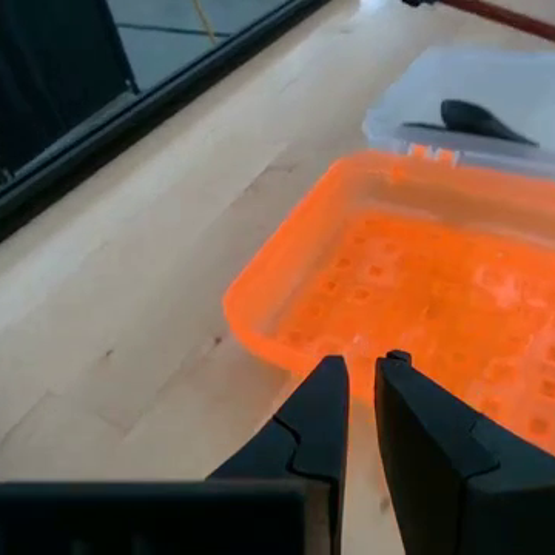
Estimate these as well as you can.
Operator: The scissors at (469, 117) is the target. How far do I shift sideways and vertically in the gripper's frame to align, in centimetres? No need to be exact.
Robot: Aligning the claw with the scissors at (469, 117) in the end effector's frame takes 9 centimetres right and 5 centimetres up.
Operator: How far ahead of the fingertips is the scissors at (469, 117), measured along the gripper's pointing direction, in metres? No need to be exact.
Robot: The along-axis distance from the fingertips to the scissors at (469, 117) works out to 0.23 metres.
